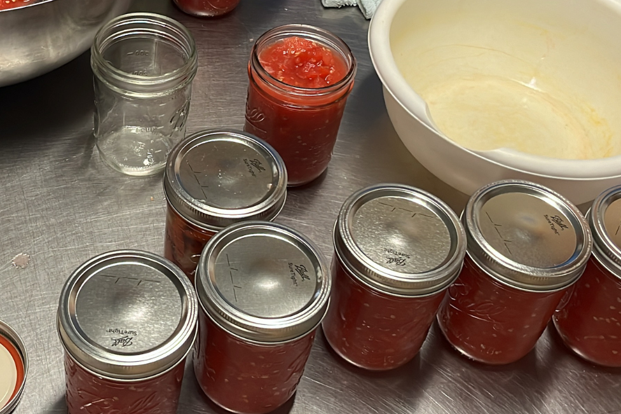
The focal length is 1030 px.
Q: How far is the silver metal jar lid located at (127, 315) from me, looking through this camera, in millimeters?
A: 511 mm, roughly.
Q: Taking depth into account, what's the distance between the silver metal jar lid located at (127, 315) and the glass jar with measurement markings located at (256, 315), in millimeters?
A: ~64 mm
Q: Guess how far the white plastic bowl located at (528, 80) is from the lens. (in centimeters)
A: Looks like 76.0 cm.
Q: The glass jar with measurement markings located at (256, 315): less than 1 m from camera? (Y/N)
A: Y.
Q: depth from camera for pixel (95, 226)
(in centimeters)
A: Approximately 65.2 cm.
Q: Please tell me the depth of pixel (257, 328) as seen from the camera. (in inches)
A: Roughly 19.9 in from the viewpoint.
